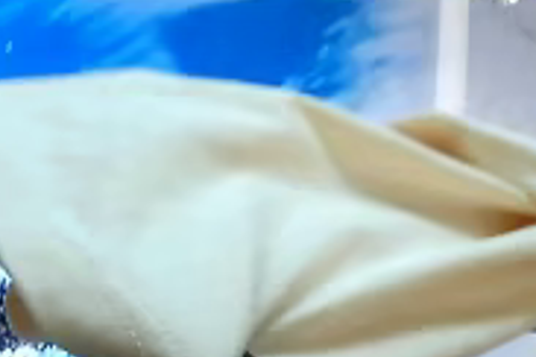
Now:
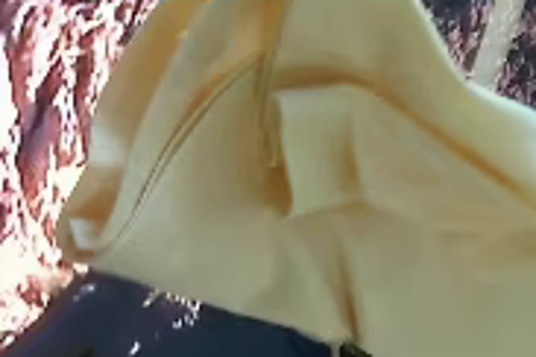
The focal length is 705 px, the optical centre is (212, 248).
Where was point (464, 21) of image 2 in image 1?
out of view
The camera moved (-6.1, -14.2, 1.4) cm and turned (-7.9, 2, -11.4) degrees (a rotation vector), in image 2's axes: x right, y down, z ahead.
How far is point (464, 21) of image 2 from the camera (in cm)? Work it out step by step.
Match in image 1: out of view, so can't triangulate
Estimated depth ≈ 32.6 cm
